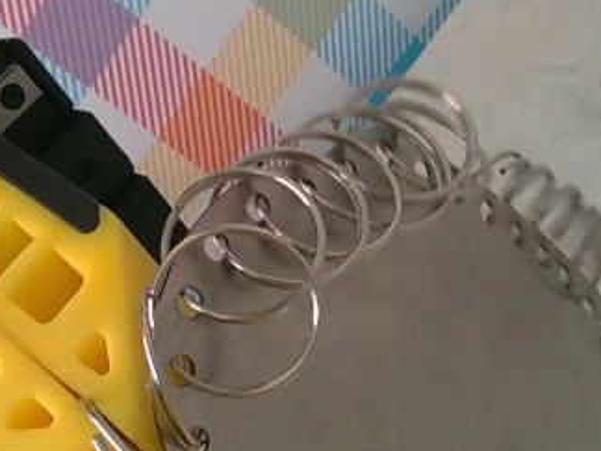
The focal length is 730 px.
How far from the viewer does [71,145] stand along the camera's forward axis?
6.40 inches

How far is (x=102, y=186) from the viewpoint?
0.168 metres

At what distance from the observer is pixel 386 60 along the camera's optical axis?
33.49 inches

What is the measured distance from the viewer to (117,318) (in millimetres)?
99

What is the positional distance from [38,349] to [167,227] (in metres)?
0.074

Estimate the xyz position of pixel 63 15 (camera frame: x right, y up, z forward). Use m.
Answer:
(-0.235, 0.210, 0.704)

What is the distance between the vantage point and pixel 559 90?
0.591 meters

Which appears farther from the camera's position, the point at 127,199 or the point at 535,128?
the point at 535,128

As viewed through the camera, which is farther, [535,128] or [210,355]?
[535,128]

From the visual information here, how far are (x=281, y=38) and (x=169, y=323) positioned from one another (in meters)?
0.717

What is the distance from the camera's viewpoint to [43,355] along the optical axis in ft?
0.318

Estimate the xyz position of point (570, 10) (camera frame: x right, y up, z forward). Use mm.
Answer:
(217, 176, 641)

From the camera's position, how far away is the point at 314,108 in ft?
2.731

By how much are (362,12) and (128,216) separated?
2.309 ft

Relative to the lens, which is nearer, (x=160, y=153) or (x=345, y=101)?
(x=160, y=153)

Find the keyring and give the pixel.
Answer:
(312, 318)

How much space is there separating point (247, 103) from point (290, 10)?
4.23 inches

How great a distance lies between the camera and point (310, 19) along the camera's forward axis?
80.4 cm
